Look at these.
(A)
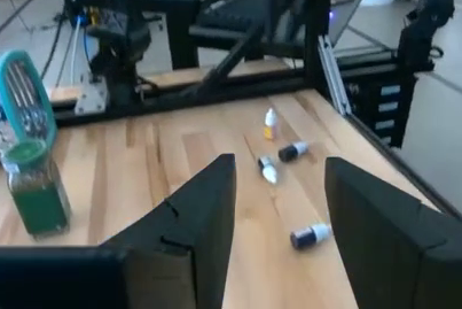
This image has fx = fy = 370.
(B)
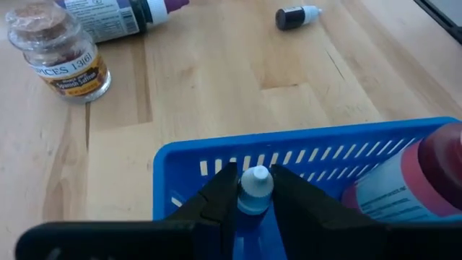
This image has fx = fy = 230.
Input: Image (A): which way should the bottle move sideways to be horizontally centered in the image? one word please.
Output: Right
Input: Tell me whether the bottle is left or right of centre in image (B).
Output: Left
